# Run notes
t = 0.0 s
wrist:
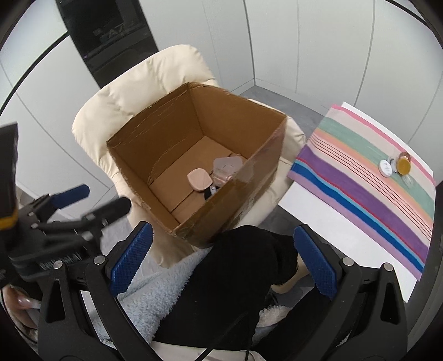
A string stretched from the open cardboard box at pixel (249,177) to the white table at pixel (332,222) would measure 238 mm.
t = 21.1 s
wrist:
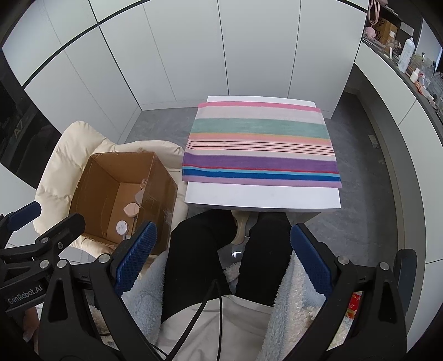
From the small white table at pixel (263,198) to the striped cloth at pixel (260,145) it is 210 mm.
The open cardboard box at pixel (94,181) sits 502 mm from the camera.
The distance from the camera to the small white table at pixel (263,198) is 530 mm.
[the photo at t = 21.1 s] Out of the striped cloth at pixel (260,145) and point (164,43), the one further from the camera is point (164,43).
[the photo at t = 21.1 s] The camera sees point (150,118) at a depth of 1423 mm.
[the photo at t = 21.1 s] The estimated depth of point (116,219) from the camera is 575 mm.
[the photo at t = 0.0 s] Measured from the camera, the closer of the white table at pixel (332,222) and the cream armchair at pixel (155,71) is the white table.
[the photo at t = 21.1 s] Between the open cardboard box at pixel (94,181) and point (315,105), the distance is 1015 mm.
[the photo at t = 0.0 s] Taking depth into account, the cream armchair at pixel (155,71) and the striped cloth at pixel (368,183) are 737 mm apart.
